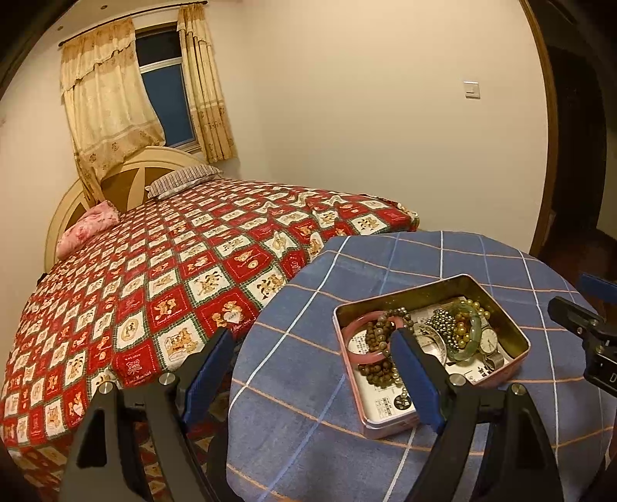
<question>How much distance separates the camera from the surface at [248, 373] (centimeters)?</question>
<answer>25.3 centimeters</answer>
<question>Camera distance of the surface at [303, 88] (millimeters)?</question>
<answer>1586 millimeters</answer>
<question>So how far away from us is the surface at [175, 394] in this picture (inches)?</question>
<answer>2.6 inches</answer>
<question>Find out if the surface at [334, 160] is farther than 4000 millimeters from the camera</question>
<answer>No</answer>
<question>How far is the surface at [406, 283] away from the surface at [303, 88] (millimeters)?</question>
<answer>1961 millimeters</answer>
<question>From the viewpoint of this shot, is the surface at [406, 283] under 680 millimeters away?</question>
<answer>Yes</answer>
